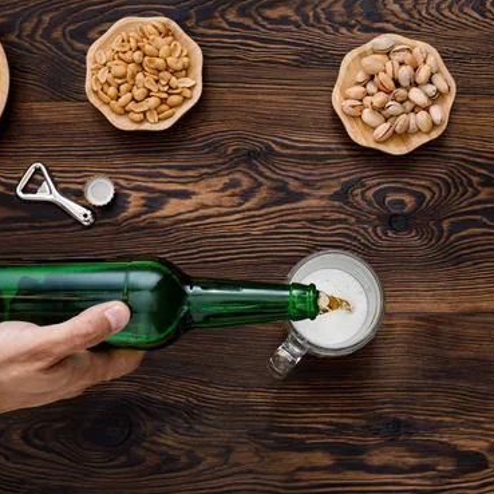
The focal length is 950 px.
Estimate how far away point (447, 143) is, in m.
0.892
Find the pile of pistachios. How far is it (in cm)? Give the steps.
Pixel: (396, 90)
Endpoints: (346, 114), (438, 70)
Span in the image = sqrt((438 - 346)^2 + (114 - 70)^2) = 102 px
Physical span: about 9.3 cm
Depth = focal length * physical span / span in the image = 950 * 9.3 / 102 = 86.6 cm
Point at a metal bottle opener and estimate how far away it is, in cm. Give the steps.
Pixel: (52, 196)
Endpoints: (23, 176), (93, 222)
Span in the image = sqrt((93 - 23)^2 + (222 - 176)^2) = 84 px
Physical span: about 7.7 cm
Depth = focal length * physical span / span in the image = 950 * 7.7 / 84 = 87.1 cm
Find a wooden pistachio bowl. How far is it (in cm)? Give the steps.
Pixel: (366, 130)
Endpoints: (339, 72), (443, 130)
Span in the image = sqrt((443 - 339)^2 + (130 - 72)^2) = 119 px
Physical span: about 10.9 cm
Depth = focal length * physical span / span in the image = 950 * 10.9 / 119 = 87.0 cm
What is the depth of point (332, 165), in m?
0.888
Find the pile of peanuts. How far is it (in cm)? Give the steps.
Pixel: (143, 74)
Endpoints: (93, 90), (188, 59)
Span in the image = sqrt((188 - 93)^2 + (90 - 59)^2) = 100 px
Physical span: about 9.0 cm
Depth = focal length * physical span / span in the image = 950 * 9.0 / 100 = 85.5 cm
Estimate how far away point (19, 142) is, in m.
0.890
